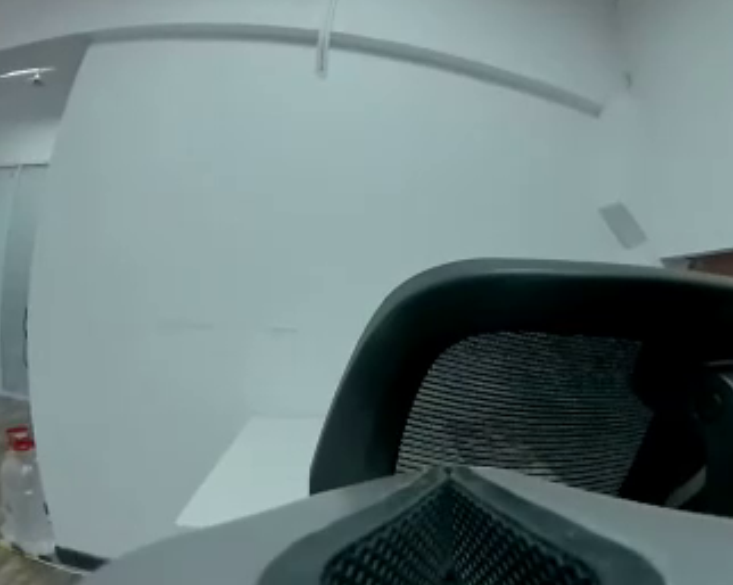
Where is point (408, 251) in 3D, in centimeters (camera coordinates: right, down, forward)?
(14.3, -14.3, 118.1)

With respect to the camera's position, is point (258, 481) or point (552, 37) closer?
point (258, 481)

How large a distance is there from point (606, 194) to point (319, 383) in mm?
1427

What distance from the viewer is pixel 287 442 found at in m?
0.91

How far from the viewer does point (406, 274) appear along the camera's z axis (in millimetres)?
1179

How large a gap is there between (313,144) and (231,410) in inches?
37.16

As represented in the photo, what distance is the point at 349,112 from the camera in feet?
3.89

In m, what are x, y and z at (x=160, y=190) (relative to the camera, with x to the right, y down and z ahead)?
(-0.721, -0.350, 1.130)

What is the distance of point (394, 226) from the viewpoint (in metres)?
1.18

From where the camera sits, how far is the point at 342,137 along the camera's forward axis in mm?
1180

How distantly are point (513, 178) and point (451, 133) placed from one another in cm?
29.8

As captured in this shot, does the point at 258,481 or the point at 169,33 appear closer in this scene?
the point at 258,481

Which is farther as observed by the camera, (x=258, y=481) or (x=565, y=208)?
(x=565, y=208)

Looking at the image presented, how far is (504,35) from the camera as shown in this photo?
1.22 metres

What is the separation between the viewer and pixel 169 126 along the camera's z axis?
1138 mm

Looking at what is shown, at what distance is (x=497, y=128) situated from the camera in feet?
4.02

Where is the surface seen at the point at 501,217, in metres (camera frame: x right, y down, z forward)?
(0.504, -0.291, 1.214)

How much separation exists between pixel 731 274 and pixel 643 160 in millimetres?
663

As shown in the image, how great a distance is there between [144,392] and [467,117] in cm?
153.9

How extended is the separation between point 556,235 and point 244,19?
1496 millimetres

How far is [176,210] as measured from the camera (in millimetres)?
1133
